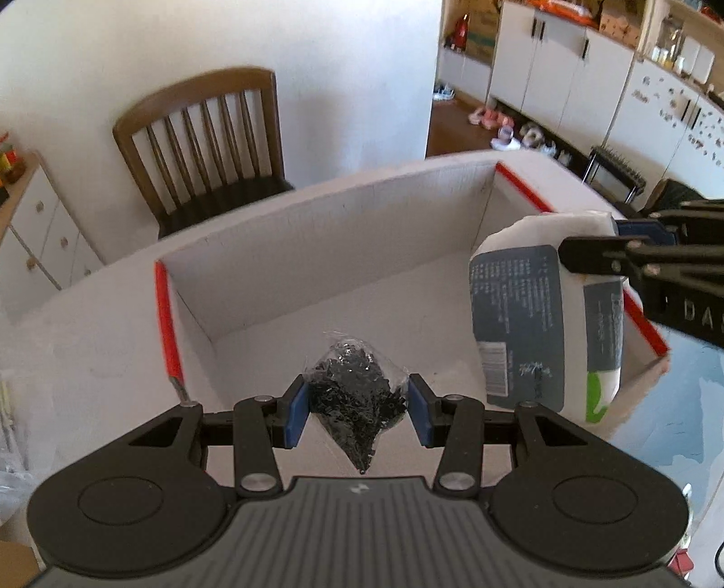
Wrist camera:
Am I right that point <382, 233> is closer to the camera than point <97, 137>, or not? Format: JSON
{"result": true}
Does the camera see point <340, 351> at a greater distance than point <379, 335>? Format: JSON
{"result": false}
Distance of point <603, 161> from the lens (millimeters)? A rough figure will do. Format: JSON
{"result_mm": 1354}
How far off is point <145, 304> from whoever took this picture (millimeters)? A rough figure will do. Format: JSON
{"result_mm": 302}
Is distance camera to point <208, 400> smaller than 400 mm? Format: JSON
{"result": true}
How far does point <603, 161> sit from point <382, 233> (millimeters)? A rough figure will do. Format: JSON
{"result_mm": 1838}
